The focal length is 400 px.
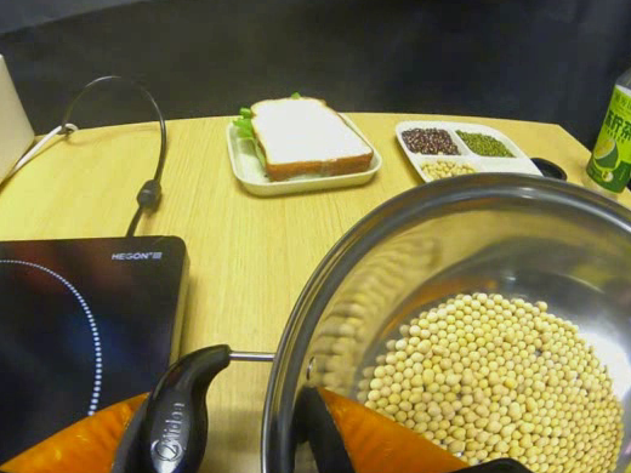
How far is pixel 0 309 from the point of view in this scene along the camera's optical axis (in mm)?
168

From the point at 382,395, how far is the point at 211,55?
50.7 centimetres

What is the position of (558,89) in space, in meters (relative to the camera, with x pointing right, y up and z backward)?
(0.441, 0.281, -0.536)

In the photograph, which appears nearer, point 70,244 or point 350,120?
point 70,244

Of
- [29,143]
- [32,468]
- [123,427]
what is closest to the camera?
[32,468]

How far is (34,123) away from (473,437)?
26.39 inches

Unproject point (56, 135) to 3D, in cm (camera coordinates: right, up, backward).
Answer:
(-35.3, 16.3, -43.4)

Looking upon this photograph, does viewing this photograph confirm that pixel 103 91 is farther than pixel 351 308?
Yes

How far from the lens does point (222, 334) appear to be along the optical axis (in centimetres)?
23.0

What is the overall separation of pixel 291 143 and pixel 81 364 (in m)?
0.268

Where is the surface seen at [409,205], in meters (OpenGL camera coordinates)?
(0.044, 0.016, -0.176)

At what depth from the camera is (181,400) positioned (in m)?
0.110

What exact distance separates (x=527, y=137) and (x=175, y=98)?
1.649ft

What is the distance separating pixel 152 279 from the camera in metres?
0.202

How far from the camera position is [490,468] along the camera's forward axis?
0.236 ft

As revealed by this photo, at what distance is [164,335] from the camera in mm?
176

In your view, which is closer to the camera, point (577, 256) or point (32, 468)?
point (32, 468)

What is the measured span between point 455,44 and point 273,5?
0.957ft

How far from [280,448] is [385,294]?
4.14 inches

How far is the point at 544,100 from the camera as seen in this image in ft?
1.841

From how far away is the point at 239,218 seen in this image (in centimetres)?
31.6

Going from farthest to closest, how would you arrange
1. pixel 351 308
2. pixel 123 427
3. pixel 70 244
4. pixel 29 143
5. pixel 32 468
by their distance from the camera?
pixel 29 143 → pixel 70 244 → pixel 351 308 → pixel 123 427 → pixel 32 468

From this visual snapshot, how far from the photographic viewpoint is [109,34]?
0.410 m
